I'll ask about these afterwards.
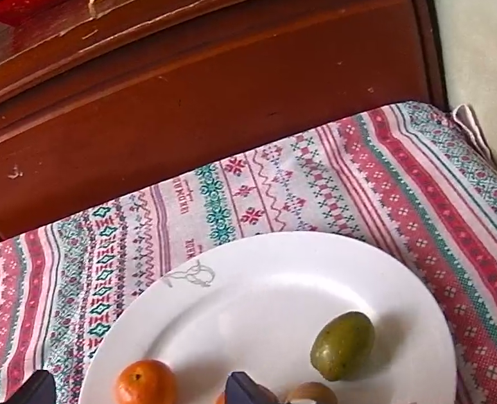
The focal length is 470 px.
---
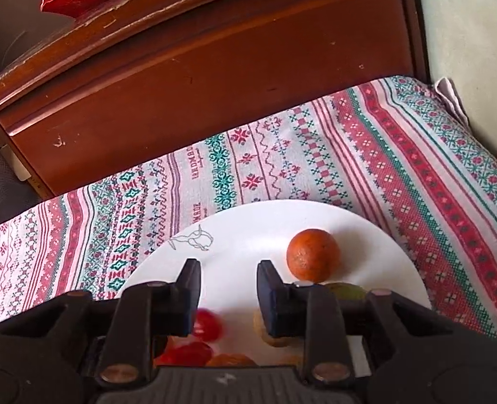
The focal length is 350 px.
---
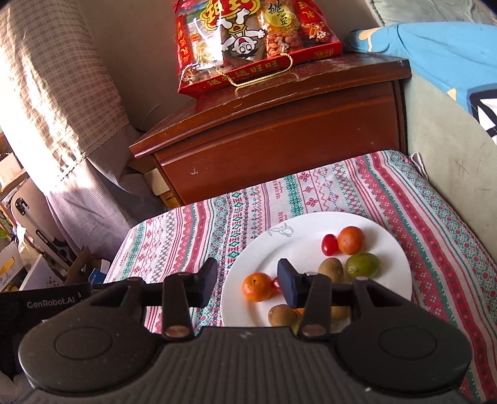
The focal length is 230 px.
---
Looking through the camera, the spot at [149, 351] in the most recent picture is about 4.6 cm away.
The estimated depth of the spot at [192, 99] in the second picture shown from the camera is 31.9 cm.
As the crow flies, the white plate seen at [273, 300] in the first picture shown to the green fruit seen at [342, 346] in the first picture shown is 7.0 cm.
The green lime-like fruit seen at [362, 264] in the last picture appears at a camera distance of 19.8 cm.
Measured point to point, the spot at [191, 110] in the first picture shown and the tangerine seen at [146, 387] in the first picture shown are 22.8 cm apart.
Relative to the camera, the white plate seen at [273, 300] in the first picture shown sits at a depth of 28.1 cm.
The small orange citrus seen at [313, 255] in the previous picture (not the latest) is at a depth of 19.3 cm.
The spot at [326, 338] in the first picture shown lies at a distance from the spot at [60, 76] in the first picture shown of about 27.4 cm.
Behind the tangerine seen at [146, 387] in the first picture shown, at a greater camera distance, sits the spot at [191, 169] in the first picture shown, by 18.3 cm.
